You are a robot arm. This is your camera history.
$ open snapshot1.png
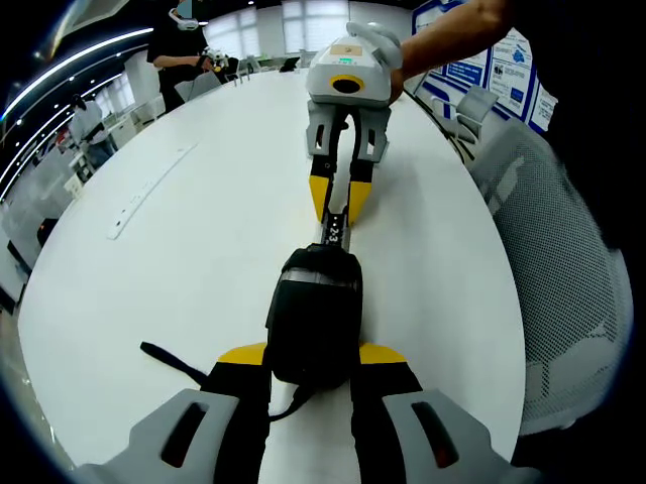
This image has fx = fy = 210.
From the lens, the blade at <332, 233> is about 22.0 cm away.
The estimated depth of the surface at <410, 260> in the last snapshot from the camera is 21.2 cm.
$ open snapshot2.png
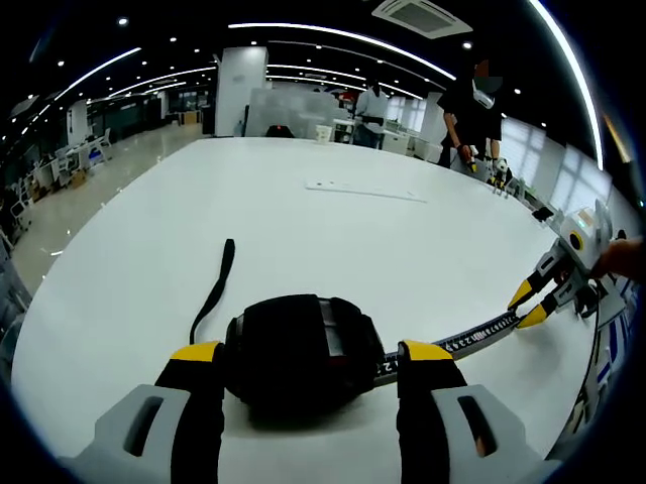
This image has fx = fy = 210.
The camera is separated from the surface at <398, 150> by 319.1 cm.
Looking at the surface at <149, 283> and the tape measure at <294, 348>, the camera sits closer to the tape measure at <294, 348>.
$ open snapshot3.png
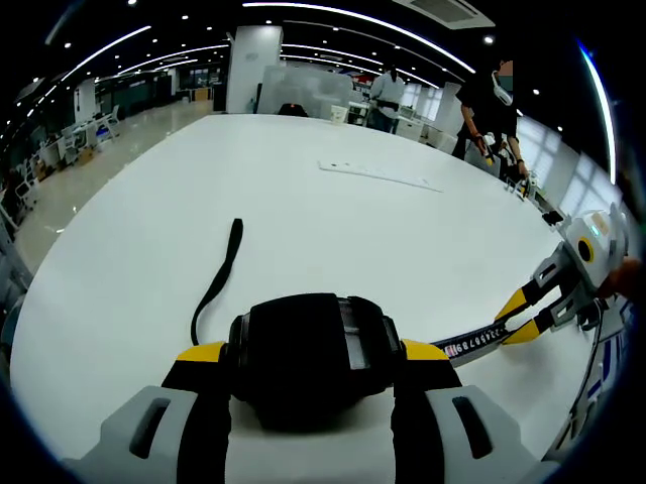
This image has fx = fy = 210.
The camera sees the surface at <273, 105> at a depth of 87.2 cm.
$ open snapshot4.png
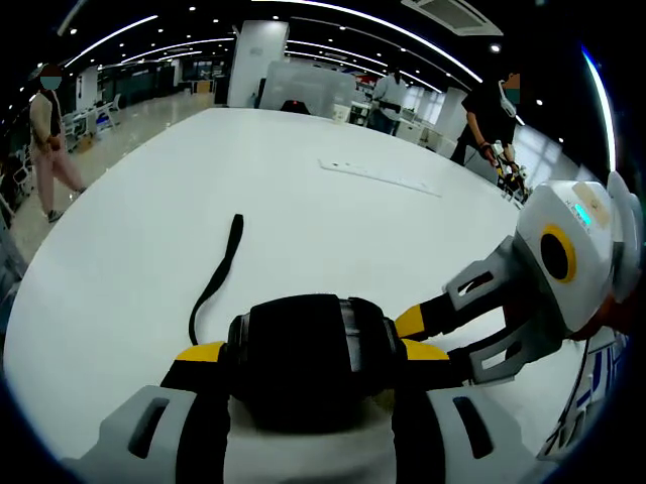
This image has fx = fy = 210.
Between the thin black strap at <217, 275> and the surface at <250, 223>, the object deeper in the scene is the surface at <250, 223>.
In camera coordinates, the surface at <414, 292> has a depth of 21.8 cm.
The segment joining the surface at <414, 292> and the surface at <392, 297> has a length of 3.3 cm.
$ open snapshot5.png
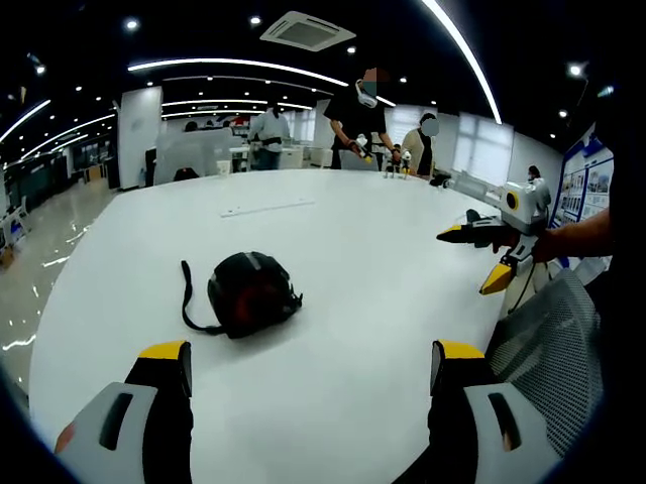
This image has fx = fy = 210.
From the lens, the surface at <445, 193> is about 135.2 cm away.
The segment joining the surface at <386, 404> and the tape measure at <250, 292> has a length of 17.4 cm.
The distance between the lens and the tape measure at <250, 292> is 18.9 cm.
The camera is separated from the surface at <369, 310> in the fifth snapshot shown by 28.0 cm.
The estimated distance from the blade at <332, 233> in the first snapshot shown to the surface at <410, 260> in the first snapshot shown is 8.8 cm.
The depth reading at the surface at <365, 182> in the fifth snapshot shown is 116.3 cm.
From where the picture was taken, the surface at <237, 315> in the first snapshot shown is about 18.1 cm away.
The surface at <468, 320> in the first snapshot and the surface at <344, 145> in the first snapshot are 34.1 cm apart.
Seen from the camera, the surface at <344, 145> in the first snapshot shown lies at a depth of 36.2 cm.
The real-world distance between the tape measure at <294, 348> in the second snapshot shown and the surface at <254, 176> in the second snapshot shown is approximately 44.8 cm.
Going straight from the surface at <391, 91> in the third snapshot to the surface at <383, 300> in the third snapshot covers 295.5 cm.
